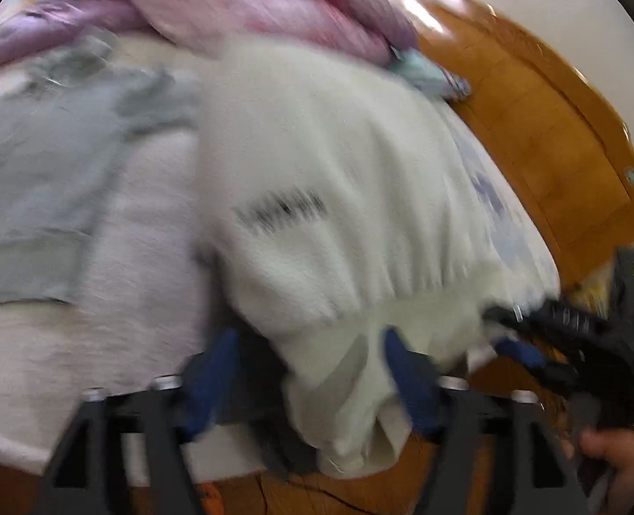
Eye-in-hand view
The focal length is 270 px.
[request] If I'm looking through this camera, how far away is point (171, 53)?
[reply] roughly 15.1 in
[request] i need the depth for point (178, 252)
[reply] roughly 9.0 in
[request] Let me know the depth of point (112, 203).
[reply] roughly 8.6 in
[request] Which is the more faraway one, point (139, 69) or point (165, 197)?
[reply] point (139, 69)
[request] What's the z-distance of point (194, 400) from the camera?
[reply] roughly 2.5 in
